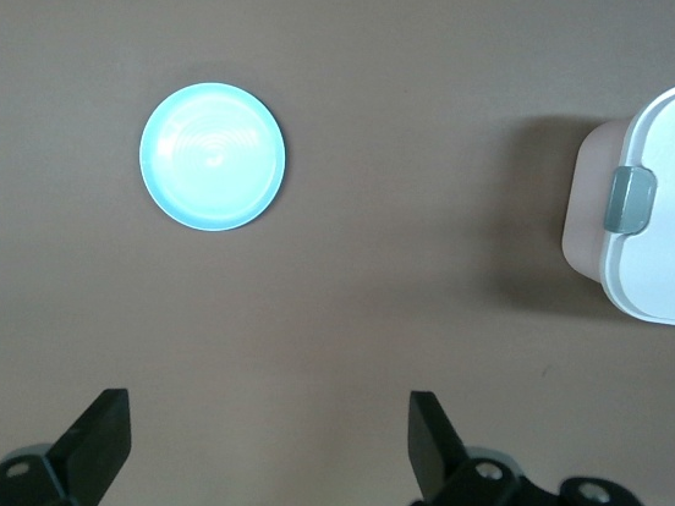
- the pale blue round plate width (real): 0.186 m
